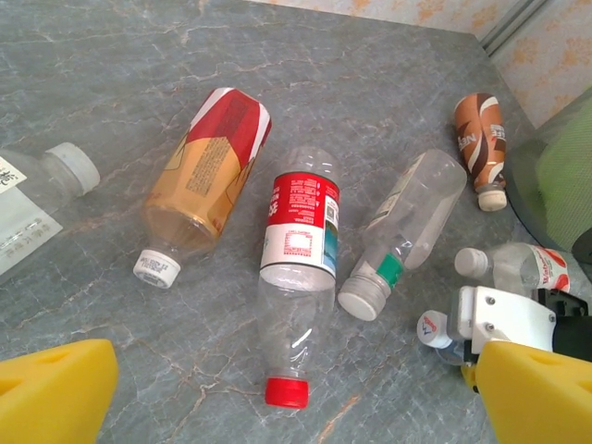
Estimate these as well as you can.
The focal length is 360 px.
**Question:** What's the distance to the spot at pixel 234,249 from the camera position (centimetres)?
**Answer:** 33.5 cm

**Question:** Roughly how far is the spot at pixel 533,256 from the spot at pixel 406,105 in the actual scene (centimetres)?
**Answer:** 26.7 cm

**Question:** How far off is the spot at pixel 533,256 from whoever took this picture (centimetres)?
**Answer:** 39.6 cm

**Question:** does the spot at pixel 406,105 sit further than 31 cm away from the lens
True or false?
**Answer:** true

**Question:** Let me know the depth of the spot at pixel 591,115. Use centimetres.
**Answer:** 43.6 cm

